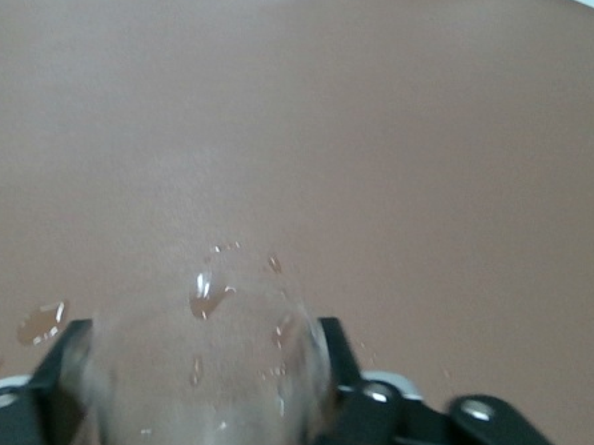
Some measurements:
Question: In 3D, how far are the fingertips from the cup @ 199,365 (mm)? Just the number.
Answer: 17

